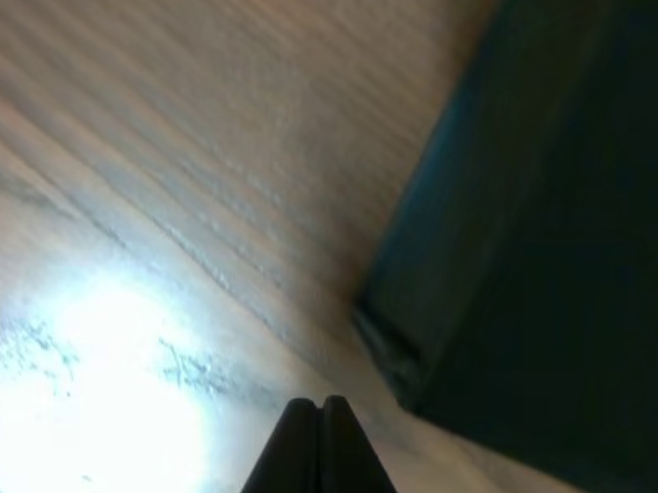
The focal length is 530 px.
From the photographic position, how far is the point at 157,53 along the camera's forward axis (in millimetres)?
144

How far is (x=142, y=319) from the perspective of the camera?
14.6cm

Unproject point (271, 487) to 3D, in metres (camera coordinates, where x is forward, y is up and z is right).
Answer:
(0.065, -0.030, -0.007)

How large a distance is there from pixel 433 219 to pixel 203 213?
65 mm

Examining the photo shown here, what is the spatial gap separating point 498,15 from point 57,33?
0.123 metres

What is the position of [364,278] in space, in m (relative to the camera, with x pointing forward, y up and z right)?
(0.151, -0.009, 0.010)

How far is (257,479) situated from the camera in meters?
0.067

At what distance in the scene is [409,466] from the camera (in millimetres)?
154

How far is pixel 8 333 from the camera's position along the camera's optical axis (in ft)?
0.472

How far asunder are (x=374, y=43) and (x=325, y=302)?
0.244 feet

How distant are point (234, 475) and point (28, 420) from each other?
0.060m

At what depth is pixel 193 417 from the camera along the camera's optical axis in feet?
0.487

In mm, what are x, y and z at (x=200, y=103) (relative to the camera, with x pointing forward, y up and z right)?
(146, 40, -36)

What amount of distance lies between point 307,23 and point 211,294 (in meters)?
0.080

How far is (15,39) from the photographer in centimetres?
14.1

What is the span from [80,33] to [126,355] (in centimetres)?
9.0

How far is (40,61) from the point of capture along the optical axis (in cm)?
14.2

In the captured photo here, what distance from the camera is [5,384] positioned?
14.4 cm
